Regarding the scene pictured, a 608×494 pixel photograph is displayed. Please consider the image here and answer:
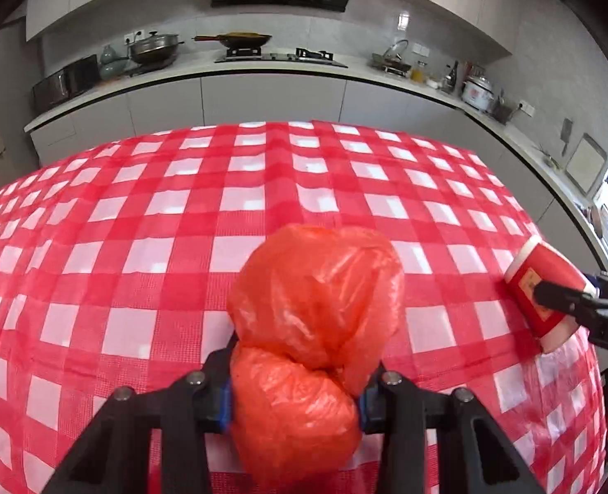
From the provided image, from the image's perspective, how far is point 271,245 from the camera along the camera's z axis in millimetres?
95

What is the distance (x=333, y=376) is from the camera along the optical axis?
0.076 m

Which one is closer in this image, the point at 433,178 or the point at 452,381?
the point at 452,381

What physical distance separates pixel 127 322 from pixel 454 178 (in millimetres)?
363

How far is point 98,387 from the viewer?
8.6 cm

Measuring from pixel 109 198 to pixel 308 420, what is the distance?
241mm

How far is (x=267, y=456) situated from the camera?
0.061m

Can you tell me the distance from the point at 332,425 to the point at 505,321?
6.74 inches

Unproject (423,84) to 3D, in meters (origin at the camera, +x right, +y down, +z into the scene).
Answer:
(0.860, -1.174, 1.392)

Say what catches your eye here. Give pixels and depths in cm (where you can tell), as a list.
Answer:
- red-checked tablecloth [175,216]: 17.4 cm
- crumpled orange plastic bag [307,348]: 7.6 cm
- cup [550,265]

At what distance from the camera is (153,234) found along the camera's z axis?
0.161 metres

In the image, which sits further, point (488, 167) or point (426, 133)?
point (426, 133)

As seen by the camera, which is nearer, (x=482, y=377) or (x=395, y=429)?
(x=395, y=429)

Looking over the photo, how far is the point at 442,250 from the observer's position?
0.185 m

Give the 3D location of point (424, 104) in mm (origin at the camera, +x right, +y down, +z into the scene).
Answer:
(765, -910, 1286)

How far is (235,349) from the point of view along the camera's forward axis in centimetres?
9.0

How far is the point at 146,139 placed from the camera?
26.3 centimetres

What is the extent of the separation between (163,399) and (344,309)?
0.214 feet
